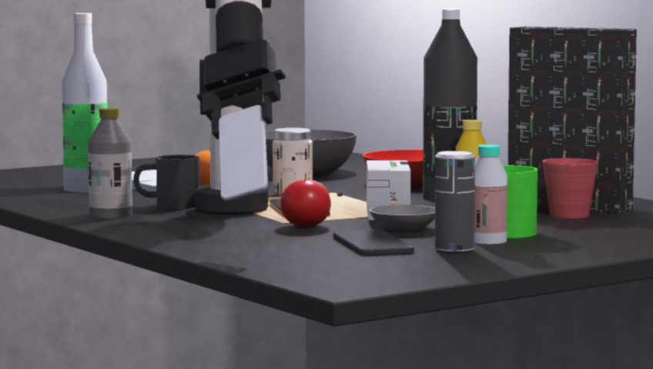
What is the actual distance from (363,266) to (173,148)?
110.76 inches

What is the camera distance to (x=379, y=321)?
11.414 ft

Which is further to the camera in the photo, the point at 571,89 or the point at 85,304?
the point at 85,304

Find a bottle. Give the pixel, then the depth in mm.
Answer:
[81,104], 2916 mm

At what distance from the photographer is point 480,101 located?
3.166 metres

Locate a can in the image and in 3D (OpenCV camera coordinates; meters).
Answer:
[454,202], at (0.171, 0.024, 2.313)

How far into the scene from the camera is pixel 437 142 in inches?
110.17

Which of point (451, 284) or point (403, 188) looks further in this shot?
point (403, 188)

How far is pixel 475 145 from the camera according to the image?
2.720 metres

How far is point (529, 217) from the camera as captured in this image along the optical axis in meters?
2.463

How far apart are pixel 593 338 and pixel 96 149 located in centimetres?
93.0

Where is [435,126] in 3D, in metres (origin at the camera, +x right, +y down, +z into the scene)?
(0.176, -0.094, 2.797)

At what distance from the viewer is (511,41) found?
9.014 ft

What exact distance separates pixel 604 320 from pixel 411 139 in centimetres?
60.0

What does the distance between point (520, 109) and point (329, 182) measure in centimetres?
44.0

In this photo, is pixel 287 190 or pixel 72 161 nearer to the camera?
pixel 287 190

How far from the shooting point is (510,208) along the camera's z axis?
2449 mm

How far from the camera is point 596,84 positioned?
2.675m

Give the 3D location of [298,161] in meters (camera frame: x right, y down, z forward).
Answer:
(-0.046, -0.039, 2.848)
